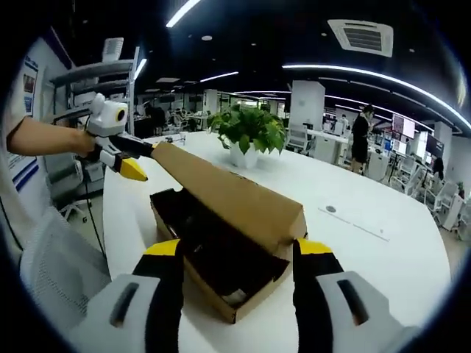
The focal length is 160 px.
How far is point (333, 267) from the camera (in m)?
0.06
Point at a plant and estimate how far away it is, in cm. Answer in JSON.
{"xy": [243, 125], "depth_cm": 62.6}
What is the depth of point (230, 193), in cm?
13.8
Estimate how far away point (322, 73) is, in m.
3.62
